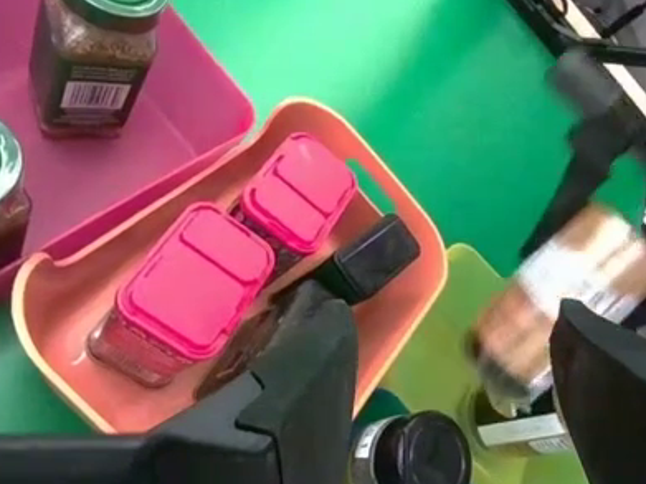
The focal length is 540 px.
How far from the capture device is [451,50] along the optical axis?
22.23 inches

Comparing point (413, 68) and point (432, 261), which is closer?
point (432, 261)

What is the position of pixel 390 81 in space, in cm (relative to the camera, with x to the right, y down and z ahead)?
(6.4, -14.9, 49.2)

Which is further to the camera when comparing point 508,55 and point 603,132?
point 508,55

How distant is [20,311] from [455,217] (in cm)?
34.6

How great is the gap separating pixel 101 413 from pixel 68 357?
0.03 m

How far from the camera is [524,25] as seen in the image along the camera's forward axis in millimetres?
676

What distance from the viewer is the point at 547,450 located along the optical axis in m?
0.34

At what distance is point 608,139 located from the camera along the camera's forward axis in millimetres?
237

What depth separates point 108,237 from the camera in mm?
257

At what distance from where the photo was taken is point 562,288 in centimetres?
25.4

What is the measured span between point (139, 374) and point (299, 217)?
11.0 centimetres

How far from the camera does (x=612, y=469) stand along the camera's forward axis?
74 millimetres

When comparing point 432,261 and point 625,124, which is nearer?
point 625,124

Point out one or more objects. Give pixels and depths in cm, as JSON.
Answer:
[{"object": "dark jar", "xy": [407, 463], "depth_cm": 23.0}]

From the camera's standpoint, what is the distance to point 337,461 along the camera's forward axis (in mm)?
86

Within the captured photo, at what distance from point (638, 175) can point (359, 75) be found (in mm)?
471

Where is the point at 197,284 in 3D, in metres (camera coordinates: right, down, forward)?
(-0.052, 0.018, 0.239)
